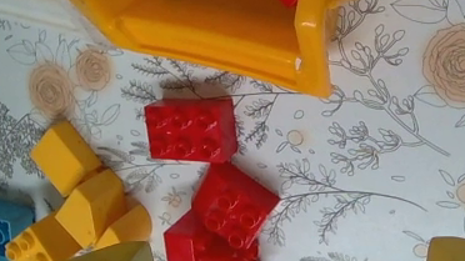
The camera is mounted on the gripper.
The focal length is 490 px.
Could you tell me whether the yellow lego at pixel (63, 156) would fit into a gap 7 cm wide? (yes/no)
Yes.
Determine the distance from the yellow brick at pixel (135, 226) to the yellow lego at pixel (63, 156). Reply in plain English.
It comes to 6.5 cm.
